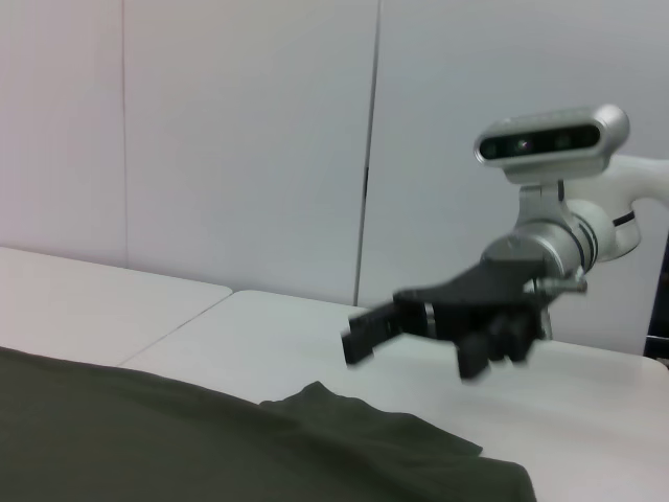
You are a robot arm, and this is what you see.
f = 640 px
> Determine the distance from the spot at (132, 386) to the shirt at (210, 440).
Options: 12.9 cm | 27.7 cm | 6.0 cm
12.9 cm
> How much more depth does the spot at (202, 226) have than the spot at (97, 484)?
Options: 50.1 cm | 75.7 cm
50.1 cm
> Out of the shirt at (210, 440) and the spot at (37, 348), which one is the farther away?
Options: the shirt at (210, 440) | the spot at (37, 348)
the spot at (37, 348)
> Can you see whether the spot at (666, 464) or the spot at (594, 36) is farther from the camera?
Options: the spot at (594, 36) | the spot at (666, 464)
the spot at (594, 36)
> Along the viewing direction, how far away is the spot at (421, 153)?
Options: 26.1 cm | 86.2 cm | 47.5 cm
86.2 cm
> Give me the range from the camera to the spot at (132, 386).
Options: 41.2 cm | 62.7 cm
62.7 cm
